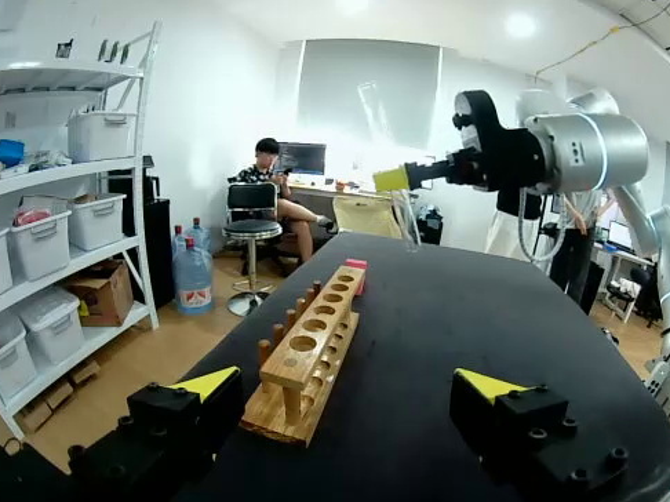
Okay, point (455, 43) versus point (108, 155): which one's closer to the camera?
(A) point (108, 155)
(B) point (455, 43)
A

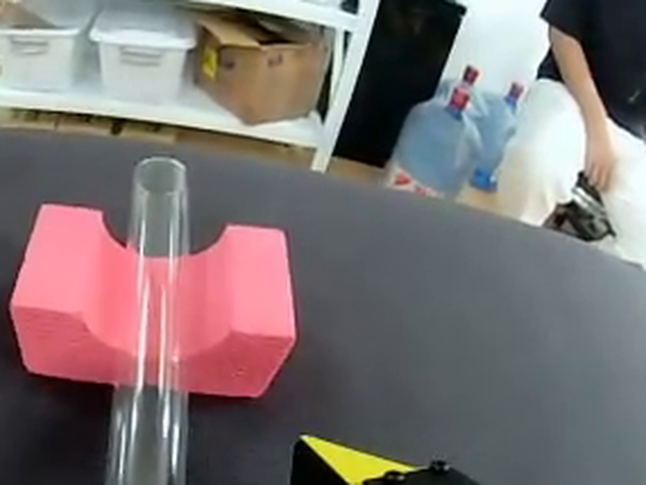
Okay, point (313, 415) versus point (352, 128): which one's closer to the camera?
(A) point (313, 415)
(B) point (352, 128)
A

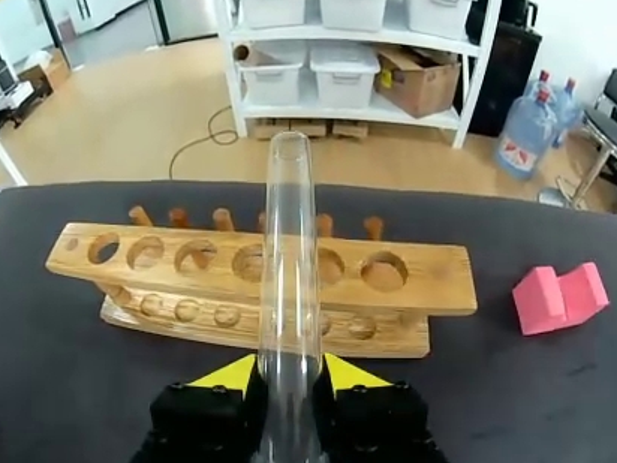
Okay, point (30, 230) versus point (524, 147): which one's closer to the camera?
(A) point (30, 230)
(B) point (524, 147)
A

